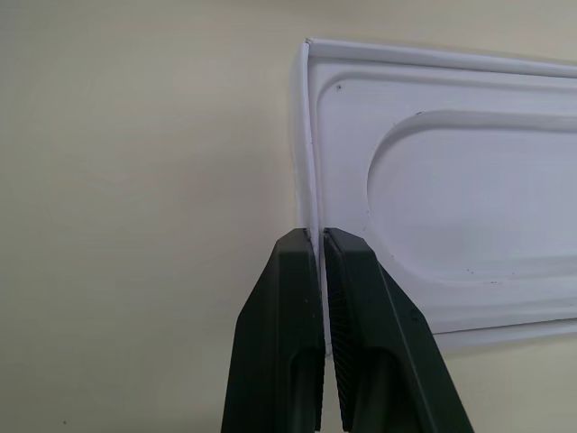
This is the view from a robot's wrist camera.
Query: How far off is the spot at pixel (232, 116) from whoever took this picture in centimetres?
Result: Roughly 11.1 cm from the viewpoint.
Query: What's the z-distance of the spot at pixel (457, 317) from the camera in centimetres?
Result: Depth: 10.8 cm.
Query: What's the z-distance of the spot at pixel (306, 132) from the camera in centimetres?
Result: 10.8 cm.
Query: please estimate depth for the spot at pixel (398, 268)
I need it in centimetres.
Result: I'd estimate 10.6 cm.
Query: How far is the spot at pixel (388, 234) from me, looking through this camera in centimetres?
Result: Maybe 11.0 cm.
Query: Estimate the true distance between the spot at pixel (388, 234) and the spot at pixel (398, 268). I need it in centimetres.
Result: I get 1.1 cm.
